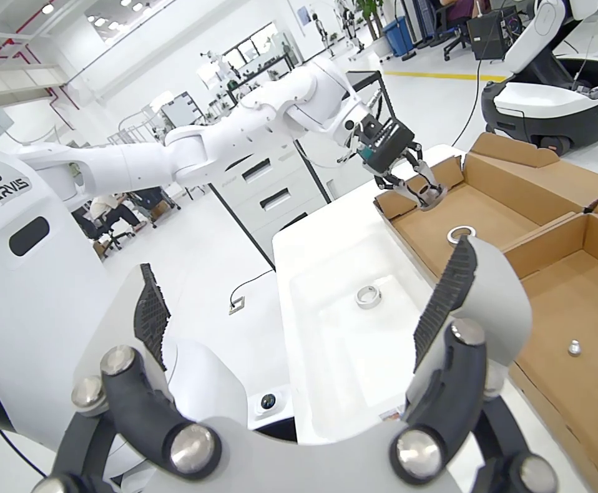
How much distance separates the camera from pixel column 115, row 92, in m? Looks like 5.95 metres.
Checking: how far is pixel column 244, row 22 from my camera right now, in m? About 5.64 metres from the camera.
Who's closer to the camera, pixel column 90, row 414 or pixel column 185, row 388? Pixel column 90, row 414 sits closer.
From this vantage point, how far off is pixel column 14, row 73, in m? 5.32 metres, roughly.
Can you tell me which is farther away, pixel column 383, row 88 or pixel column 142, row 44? I think pixel column 142, row 44.
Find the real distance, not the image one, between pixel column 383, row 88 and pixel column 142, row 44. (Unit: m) I'd say 6.53 metres.
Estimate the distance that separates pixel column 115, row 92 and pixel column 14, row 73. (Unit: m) Roughly 1.70 metres in a straight line.
